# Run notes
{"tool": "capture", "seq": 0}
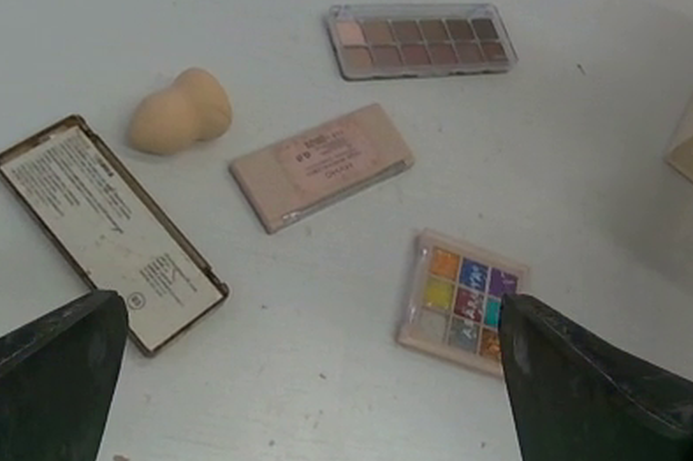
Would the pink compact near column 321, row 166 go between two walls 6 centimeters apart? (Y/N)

Y

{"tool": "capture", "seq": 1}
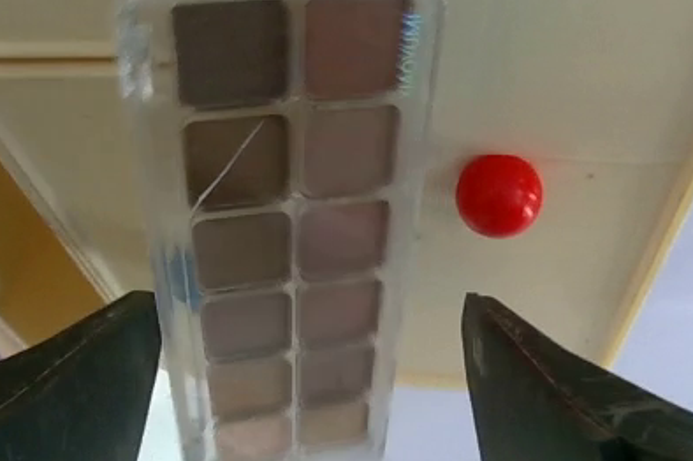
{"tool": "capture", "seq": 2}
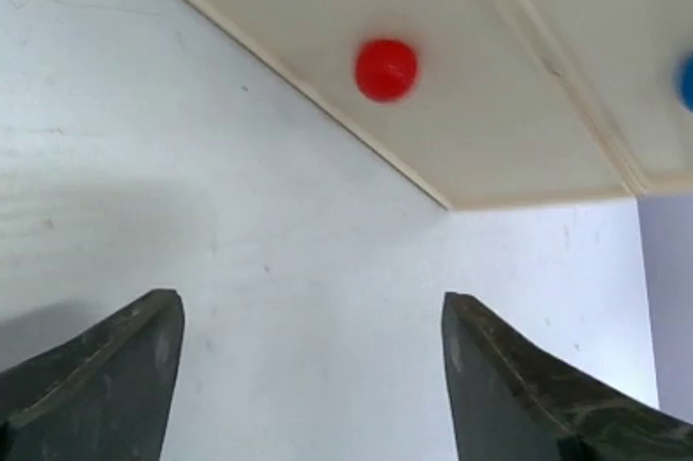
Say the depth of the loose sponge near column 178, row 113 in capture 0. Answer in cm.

Seen from the camera, the loose sponge near column 178, row 113 in capture 0 lies at a depth of 36.1 centimeters.

